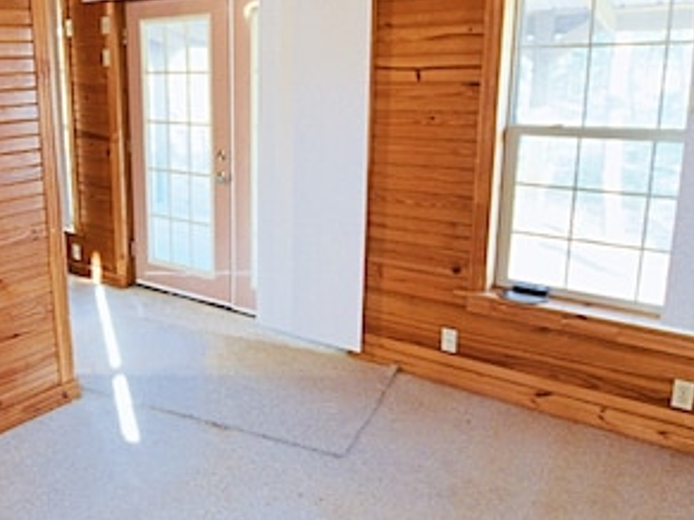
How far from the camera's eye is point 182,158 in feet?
13.4

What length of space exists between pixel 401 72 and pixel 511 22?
50 centimetres

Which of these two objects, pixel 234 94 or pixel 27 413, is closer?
pixel 27 413

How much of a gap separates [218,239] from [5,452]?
192 cm

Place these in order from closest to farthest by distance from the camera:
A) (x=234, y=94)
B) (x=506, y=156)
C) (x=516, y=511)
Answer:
(x=516, y=511), (x=506, y=156), (x=234, y=94)

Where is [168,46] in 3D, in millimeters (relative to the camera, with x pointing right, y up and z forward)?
(-1107, 1328, 3935)

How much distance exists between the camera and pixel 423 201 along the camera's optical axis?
129 inches

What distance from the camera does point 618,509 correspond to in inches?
102

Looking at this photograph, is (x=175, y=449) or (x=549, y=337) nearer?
(x=175, y=449)

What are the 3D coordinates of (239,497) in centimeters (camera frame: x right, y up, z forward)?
(-40, -84, 241)

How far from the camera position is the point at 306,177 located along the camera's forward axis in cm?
350

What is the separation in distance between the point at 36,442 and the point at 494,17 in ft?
8.42

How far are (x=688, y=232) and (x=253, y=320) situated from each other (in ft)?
7.23

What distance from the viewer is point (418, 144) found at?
322 centimetres

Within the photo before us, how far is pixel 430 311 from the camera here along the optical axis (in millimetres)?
3394

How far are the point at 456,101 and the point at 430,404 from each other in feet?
4.43

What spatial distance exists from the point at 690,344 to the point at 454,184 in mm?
1049

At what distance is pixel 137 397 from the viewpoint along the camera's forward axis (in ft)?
9.94

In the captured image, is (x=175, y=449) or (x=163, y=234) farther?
(x=163, y=234)

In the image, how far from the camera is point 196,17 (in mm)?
3758

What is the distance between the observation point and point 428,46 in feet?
10.1

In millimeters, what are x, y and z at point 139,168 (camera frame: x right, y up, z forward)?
(-1393, 616, 4270)

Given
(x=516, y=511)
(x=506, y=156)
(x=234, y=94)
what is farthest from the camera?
(x=234, y=94)
